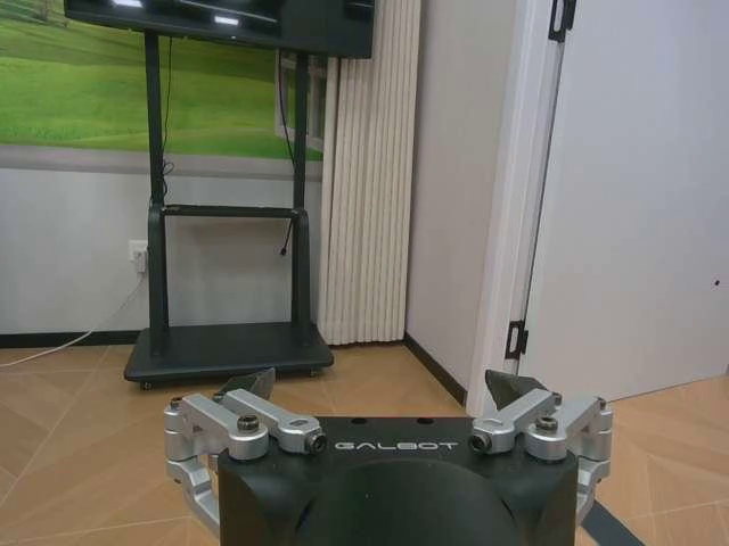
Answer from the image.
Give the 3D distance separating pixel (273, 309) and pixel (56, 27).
about 1.3 m
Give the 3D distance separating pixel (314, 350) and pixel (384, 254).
about 0.5 m
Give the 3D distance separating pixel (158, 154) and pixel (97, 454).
about 1.0 m
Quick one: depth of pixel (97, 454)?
about 1.1 m
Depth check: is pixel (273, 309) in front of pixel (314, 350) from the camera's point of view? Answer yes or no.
no
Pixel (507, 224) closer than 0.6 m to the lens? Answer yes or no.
no
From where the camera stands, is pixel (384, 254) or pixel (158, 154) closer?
pixel (158, 154)
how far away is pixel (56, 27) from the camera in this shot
about 1.5 m
